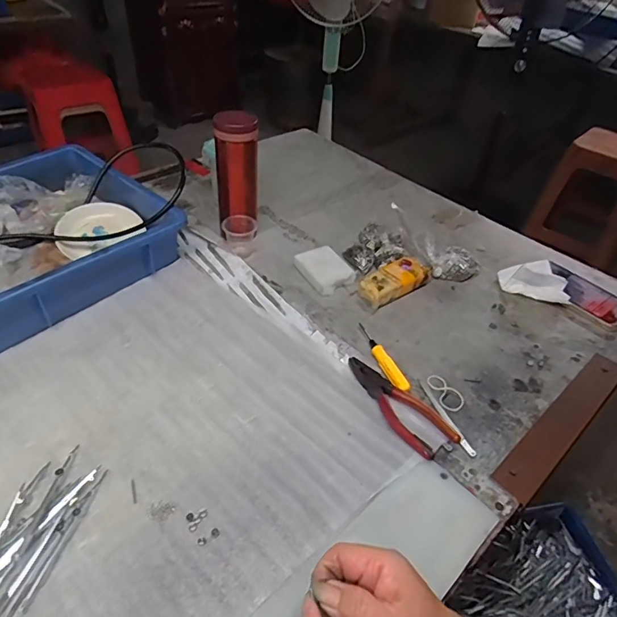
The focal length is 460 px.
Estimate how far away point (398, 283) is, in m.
0.650
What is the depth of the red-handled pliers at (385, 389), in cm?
51.0
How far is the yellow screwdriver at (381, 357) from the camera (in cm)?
56.7
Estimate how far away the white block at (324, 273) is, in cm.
68.8
